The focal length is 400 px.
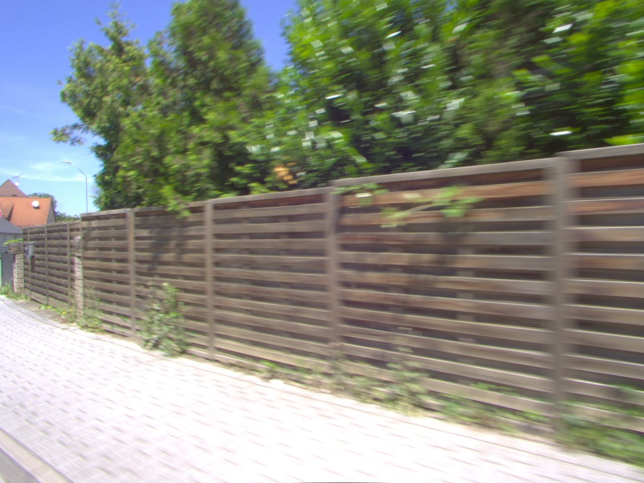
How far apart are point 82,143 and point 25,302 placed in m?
6.06

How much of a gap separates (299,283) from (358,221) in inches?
34.6

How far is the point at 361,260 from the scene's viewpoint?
11.0 ft

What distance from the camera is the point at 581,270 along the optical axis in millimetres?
2403

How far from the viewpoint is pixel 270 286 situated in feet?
13.4

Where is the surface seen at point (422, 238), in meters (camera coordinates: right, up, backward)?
(0.78, 0.02, -3.02)

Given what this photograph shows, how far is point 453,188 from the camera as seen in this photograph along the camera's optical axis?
2847 mm

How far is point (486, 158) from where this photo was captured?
3896mm

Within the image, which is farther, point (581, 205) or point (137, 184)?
point (137, 184)

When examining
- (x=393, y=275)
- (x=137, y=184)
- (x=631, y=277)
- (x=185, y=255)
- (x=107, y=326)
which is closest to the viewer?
(x=631, y=277)

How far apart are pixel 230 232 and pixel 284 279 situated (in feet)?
3.09

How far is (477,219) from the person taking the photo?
2761mm

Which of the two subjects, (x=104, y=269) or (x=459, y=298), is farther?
(x=104, y=269)

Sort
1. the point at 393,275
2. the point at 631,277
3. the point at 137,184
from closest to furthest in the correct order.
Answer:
the point at 631,277
the point at 393,275
the point at 137,184

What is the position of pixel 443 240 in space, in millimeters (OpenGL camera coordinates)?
(911, 8, -2924)

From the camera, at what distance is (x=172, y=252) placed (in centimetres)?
518

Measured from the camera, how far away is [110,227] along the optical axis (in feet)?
20.4

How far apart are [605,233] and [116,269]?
6211 mm

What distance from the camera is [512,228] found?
265cm

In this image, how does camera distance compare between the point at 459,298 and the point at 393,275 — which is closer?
the point at 459,298

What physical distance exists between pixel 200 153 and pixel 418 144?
2516 millimetres

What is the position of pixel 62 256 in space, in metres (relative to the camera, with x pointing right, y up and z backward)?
(-5.45, -0.31, -8.57)

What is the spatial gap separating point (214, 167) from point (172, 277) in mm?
1514
